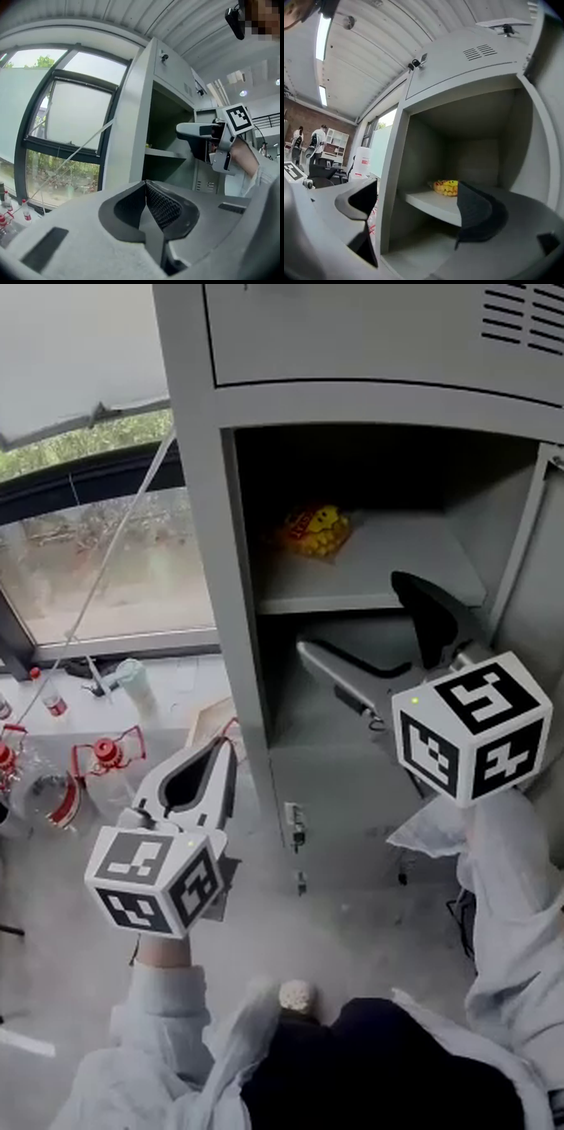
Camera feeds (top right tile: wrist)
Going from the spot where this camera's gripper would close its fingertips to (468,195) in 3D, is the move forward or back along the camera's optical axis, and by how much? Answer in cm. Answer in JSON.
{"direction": "back", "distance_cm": 2.3}

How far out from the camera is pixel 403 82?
1396 mm

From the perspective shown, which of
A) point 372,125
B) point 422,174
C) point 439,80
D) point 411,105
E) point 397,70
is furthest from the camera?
point 372,125

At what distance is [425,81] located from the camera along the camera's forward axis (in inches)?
7.26

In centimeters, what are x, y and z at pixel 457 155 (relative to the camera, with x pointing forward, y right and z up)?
(47.2, 20.0, -9.2)

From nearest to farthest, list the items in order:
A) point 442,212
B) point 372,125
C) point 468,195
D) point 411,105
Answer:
point 468,195
point 442,212
point 411,105
point 372,125

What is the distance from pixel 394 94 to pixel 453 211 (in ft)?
6.71

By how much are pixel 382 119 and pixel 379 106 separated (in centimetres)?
41.5

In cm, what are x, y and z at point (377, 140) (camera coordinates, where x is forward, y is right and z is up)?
(206.5, -126.9, -2.2)

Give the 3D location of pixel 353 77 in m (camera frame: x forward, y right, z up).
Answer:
(1.294, -1.682, 1.549)

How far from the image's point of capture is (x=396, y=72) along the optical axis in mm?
1413

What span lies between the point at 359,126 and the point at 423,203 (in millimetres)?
4205

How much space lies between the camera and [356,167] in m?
1.01

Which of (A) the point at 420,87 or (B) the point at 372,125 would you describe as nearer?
(A) the point at 420,87

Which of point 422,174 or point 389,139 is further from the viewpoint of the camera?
point 422,174

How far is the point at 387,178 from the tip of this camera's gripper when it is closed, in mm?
85

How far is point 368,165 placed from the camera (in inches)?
45.06

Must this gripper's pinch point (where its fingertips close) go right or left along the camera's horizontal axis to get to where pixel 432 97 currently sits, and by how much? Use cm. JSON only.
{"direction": "right", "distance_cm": 3.5}

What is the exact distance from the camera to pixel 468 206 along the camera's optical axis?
7.7 centimetres

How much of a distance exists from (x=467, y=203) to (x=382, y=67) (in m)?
2.15

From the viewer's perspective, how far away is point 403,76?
4.245ft

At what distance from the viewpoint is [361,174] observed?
102.4 centimetres

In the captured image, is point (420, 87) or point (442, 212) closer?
point (442, 212)

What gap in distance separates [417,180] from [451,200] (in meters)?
0.14

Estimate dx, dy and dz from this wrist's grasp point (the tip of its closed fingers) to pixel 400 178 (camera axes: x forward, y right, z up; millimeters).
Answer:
(109, -49, -54)

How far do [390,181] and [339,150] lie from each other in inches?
171.01
